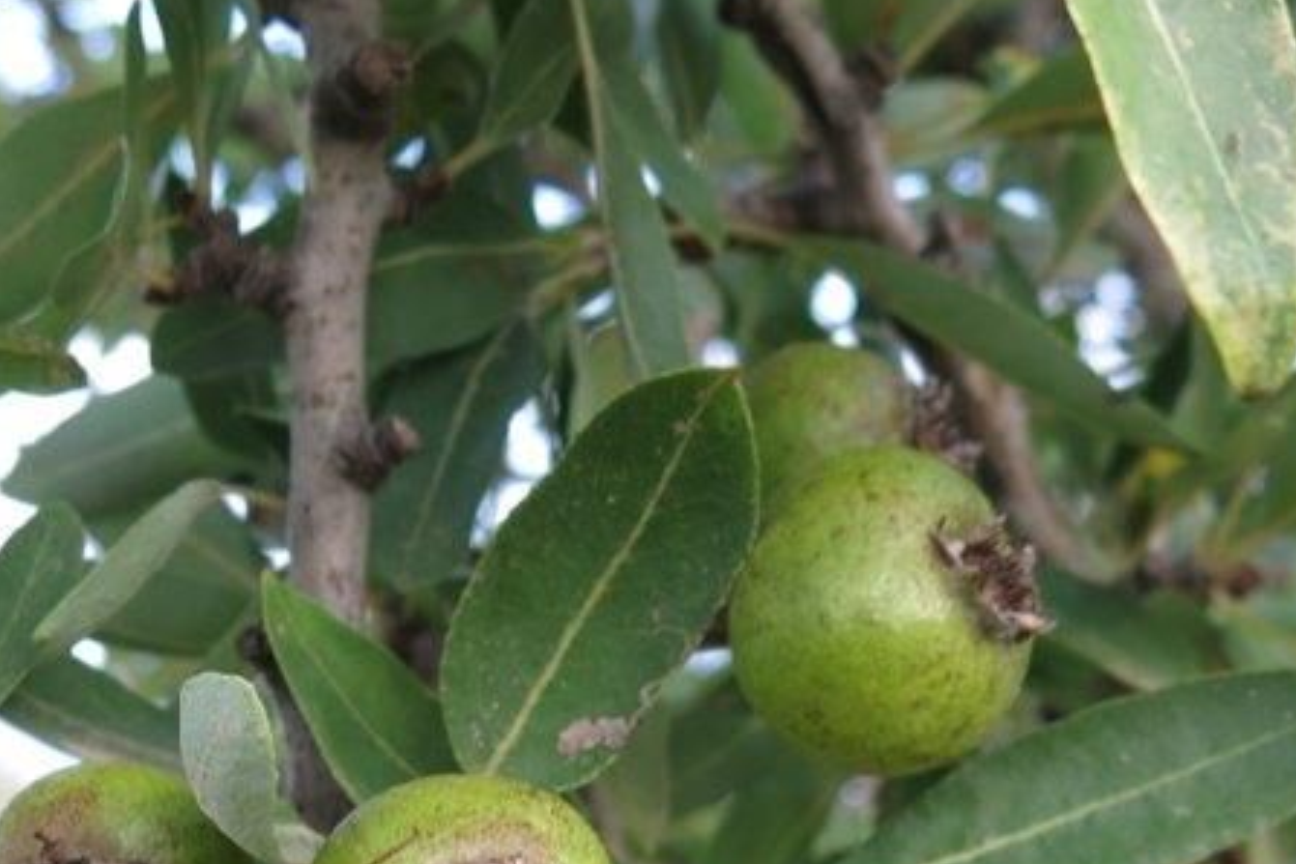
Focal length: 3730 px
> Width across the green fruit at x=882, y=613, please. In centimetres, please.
2.5cm
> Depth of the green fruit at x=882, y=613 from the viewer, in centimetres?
30.2cm
